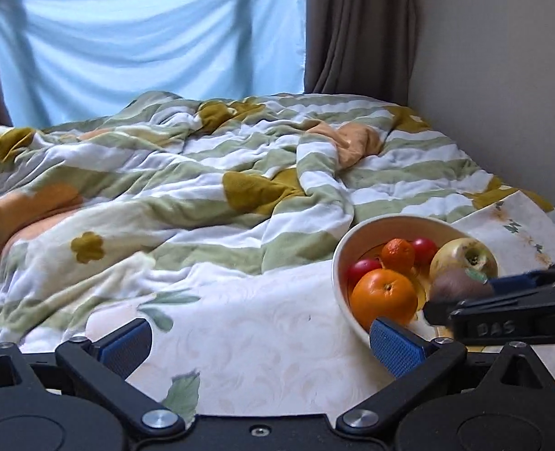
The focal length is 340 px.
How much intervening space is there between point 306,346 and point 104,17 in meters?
1.351

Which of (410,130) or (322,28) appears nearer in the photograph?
(410,130)

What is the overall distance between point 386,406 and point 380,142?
95.8 centimetres

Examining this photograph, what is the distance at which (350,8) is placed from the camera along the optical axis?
1.112 meters

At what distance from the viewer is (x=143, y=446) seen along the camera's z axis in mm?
50

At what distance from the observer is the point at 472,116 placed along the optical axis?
3.354ft

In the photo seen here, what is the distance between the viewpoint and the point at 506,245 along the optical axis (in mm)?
380

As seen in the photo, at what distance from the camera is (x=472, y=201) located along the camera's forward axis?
2.186 ft

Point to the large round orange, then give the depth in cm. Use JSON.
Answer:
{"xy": [383, 299], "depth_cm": 26.0}

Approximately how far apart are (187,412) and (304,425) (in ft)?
0.680

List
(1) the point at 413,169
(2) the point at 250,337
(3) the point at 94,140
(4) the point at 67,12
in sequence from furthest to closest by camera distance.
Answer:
(4) the point at 67,12, (1) the point at 413,169, (3) the point at 94,140, (2) the point at 250,337

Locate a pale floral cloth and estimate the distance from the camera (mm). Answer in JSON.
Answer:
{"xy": [260, 336], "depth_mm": 282}

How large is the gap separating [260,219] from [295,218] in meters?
0.099

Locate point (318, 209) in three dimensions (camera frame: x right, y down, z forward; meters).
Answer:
(0.072, -0.029, 0.604)

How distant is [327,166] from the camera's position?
2.467 ft

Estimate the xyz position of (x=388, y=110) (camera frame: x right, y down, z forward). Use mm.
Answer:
(398, -415, 1126)

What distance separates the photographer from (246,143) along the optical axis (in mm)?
921

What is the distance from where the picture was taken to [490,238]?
391 millimetres

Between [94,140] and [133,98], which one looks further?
[133,98]
